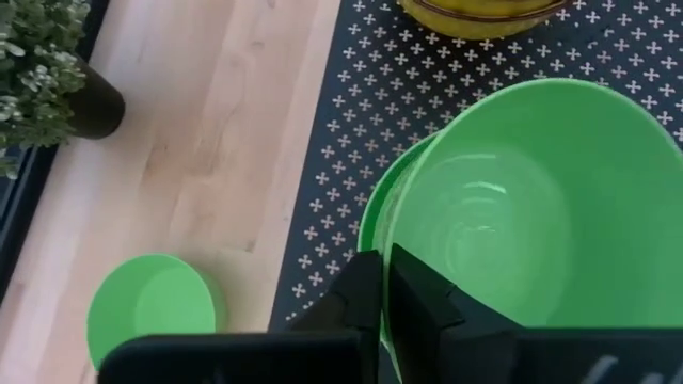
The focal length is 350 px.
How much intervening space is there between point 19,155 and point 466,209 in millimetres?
460

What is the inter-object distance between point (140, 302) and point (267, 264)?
137 millimetres

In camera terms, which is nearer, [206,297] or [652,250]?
[652,250]

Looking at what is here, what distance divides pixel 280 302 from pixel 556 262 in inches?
5.55

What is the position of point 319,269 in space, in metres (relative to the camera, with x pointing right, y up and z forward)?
(-0.014, -0.041, 0.194)

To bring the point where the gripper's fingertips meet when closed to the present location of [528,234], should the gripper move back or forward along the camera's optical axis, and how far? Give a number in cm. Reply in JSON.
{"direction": "forward", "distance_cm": 4.5}

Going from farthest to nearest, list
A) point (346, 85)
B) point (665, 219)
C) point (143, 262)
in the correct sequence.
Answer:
point (143, 262), point (346, 85), point (665, 219)

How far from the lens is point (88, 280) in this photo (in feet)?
1.192

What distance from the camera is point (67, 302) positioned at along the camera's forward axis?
1.190 ft

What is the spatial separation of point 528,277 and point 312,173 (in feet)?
0.407

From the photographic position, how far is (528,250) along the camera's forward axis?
15.4 centimetres

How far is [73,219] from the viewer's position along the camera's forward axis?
1.235ft

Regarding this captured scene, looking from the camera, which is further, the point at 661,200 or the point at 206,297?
the point at 206,297

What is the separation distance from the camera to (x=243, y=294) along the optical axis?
340mm

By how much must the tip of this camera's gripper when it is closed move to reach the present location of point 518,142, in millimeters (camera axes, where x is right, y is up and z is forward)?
(63, 41, 36)

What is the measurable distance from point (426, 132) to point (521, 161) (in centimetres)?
6.3

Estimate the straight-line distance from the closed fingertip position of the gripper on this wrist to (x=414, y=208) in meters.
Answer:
0.040

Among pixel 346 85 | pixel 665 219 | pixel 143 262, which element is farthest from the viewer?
pixel 143 262

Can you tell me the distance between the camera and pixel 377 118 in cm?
20.6

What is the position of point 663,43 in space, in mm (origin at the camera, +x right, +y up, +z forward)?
(191, 91, 206)

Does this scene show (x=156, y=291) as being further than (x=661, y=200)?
Yes

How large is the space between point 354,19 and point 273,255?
22.5 centimetres

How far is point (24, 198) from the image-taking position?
0.371 m

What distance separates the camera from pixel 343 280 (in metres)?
0.078

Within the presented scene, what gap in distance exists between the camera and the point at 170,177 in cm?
37.0

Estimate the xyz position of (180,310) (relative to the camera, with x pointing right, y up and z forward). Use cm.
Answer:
(-16.2, -11.5, 34.1)

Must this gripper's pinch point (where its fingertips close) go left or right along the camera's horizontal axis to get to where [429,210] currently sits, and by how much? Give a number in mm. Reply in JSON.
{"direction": "right", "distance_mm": 26}
